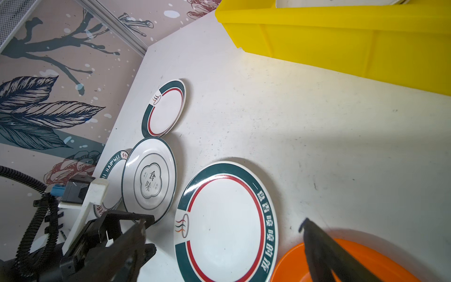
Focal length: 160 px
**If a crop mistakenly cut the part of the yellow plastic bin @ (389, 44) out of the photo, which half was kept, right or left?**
left

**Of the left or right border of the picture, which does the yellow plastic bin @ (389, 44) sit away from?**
left

